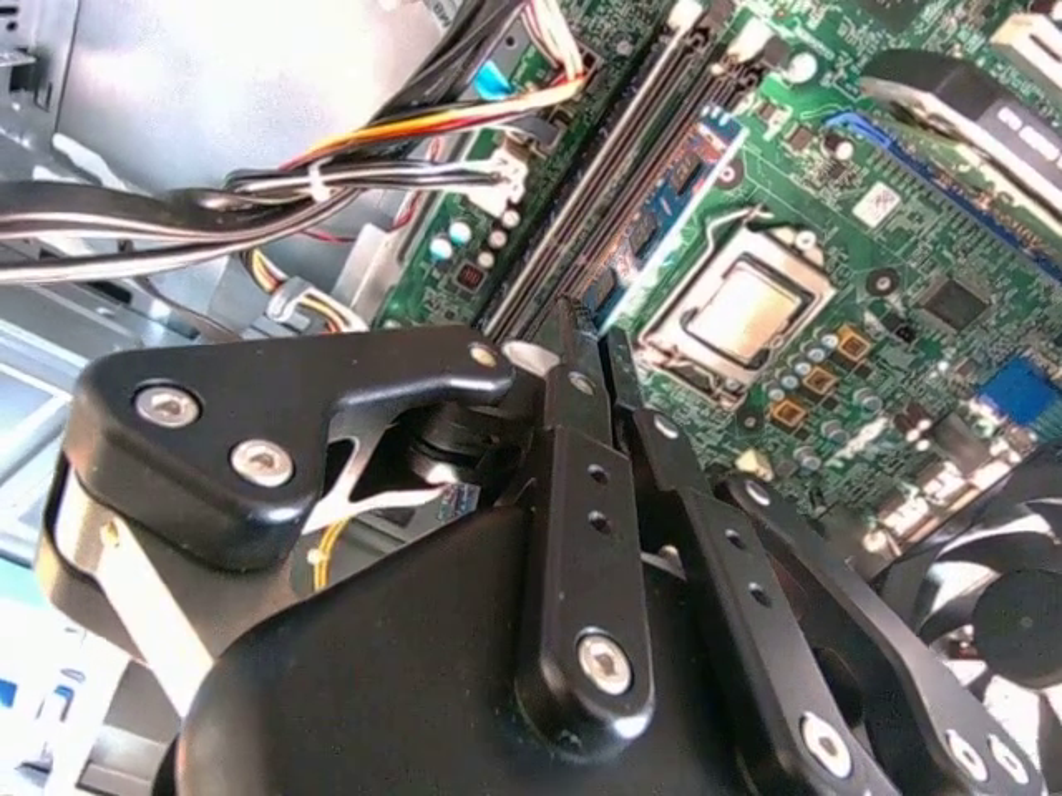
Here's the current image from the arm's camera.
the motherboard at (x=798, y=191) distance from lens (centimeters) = 23.0
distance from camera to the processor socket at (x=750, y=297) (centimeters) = 24.5
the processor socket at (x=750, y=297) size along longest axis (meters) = 0.072
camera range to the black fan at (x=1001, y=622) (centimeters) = 20.6
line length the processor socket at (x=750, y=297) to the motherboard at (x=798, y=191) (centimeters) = 4.0
